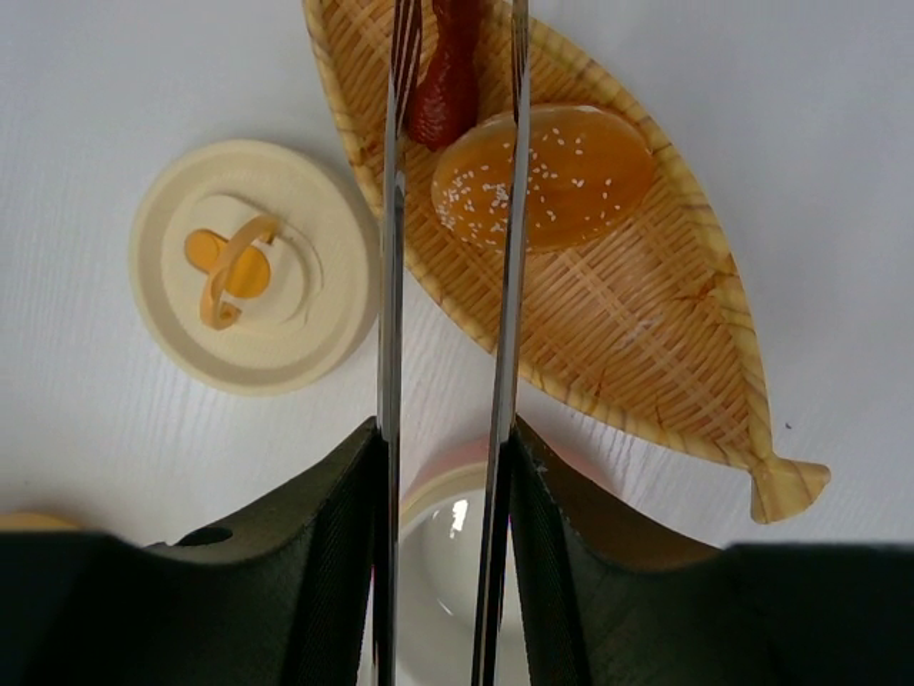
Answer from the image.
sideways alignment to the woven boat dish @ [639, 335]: right by 8.4 cm
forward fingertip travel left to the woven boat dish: 8.1 cm
